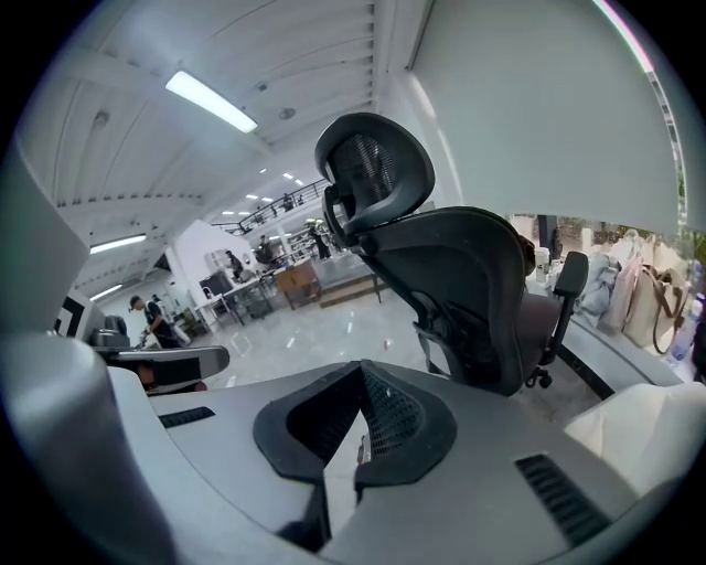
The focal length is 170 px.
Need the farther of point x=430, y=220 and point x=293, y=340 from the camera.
Point x=293, y=340

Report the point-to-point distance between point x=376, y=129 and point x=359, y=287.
About 2.32m

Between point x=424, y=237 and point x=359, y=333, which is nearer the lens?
Point x=424, y=237

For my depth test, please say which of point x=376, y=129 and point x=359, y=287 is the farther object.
Point x=359, y=287

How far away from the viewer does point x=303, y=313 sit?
About 2.53m

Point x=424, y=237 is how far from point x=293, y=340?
About 2.10m

